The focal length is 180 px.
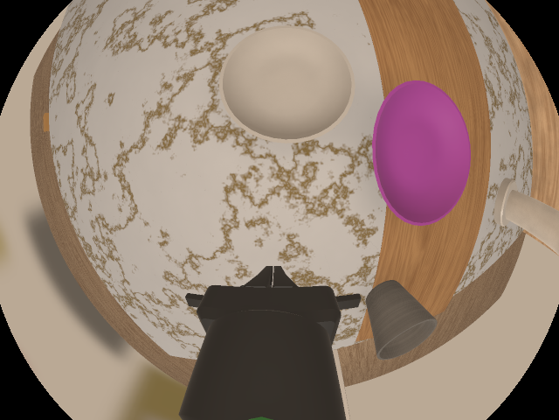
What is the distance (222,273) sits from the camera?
0.200m

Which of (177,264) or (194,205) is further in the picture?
(177,264)

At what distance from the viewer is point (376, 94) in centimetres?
13.3

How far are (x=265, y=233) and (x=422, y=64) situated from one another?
26.2 cm

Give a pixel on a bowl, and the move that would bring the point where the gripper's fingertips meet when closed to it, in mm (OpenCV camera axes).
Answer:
(286, 84), offset (12, -161, -34)

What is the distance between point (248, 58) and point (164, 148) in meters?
0.118

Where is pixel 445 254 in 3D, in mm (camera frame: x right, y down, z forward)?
(247, 66, 187)

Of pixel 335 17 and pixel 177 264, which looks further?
pixel 177 264

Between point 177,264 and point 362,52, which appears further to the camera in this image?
point 177,264

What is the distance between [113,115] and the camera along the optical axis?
0.139 metres

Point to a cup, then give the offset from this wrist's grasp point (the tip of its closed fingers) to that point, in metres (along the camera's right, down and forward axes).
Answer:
[396,319], offset (0.125, 0.058, -0.027)

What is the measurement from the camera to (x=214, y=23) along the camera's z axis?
10.9cm

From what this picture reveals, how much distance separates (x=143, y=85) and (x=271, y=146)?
0.167 meters

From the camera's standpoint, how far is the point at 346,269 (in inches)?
7.62

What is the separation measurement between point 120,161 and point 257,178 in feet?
0.572

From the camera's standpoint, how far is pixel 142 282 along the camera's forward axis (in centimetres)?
21.8

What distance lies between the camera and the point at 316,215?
173 millimetres

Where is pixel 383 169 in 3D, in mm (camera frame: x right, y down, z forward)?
(93, -36, 144)

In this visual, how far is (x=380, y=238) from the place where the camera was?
7.09 inches
